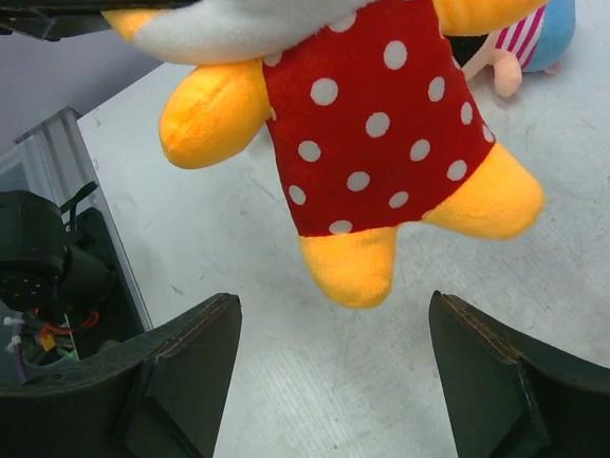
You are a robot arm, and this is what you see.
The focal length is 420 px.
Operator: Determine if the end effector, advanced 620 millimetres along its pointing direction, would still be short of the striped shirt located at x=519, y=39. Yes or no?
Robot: No
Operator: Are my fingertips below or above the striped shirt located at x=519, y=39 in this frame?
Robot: Below
